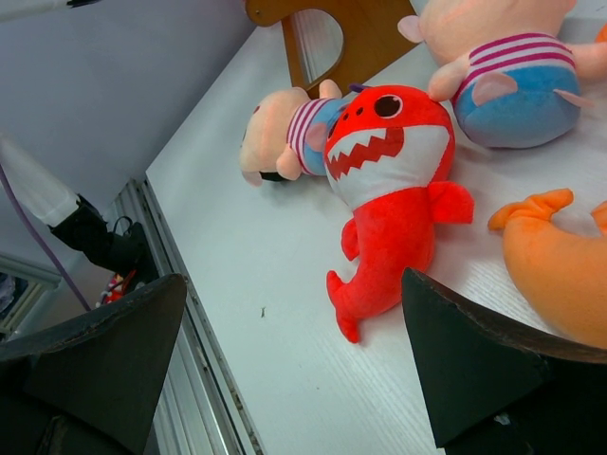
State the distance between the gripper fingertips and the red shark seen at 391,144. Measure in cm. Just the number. 18.0
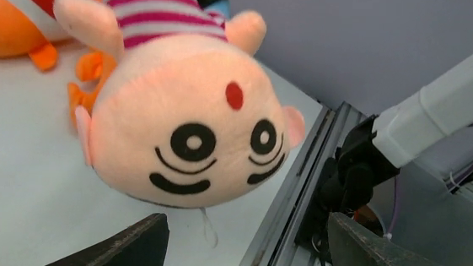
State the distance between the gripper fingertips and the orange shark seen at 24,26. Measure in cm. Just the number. 43.6
